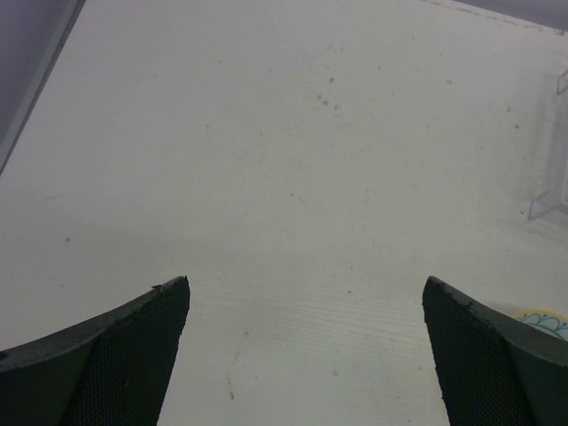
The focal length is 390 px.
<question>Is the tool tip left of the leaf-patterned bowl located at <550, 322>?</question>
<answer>Yes</answer>
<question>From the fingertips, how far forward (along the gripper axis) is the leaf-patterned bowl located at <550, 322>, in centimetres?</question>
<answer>It's 10.7 centimetres.</answer>
